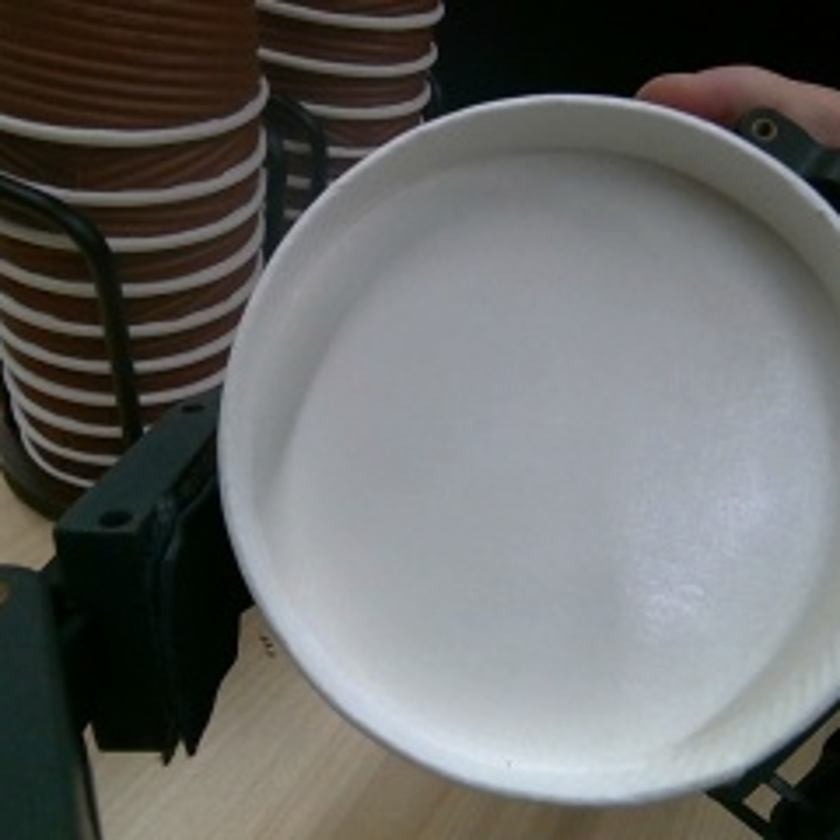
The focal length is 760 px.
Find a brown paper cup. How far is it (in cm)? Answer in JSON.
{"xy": [579, 435], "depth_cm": 8.5}
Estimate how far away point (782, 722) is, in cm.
7.1
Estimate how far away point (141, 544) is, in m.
0.069
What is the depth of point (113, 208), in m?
0.197
